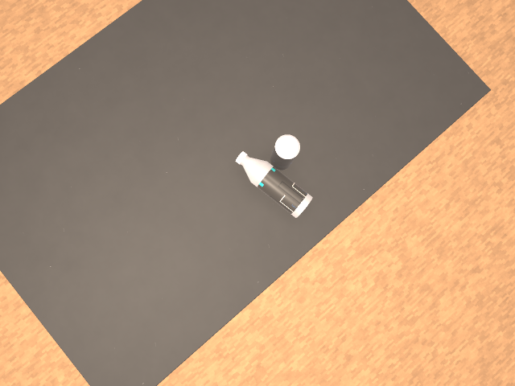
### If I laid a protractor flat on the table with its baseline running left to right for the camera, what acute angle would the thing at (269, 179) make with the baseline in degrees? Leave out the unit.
39

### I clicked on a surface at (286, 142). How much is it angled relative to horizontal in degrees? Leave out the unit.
0

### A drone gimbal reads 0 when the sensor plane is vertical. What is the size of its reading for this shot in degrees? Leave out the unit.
83

